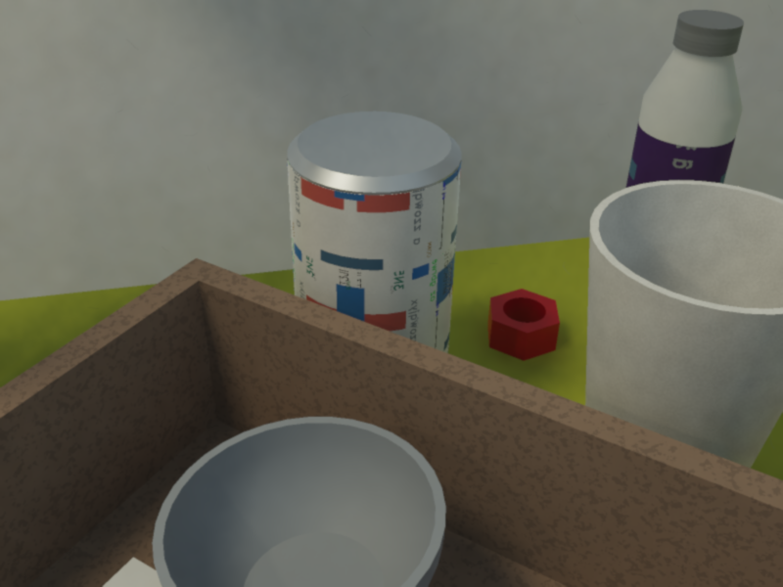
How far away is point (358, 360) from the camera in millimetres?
308

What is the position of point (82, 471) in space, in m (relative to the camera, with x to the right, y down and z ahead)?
(-0.110, 0.063, 0.310)

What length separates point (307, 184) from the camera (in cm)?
31.3

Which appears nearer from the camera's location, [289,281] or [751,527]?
[751,527]

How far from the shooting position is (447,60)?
0.742m

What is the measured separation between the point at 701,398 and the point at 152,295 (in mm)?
198

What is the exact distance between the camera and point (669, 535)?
27.1cm

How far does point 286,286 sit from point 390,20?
0.334 meters

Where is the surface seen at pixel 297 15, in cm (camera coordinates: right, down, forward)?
(-7.5, -22.1, 69.2)

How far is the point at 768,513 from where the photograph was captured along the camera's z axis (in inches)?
9.74

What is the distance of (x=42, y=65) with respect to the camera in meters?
0.670

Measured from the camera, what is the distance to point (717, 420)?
29.7cm

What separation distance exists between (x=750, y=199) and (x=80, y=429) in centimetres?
25.8

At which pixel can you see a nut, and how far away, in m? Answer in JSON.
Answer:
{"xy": [522, 334], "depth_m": 0.409}

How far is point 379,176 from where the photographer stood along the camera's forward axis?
0.305 metres

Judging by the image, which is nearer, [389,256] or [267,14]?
[389,256]

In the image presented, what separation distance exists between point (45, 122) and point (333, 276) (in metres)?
0.464

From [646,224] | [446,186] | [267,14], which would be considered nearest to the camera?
[446,186]
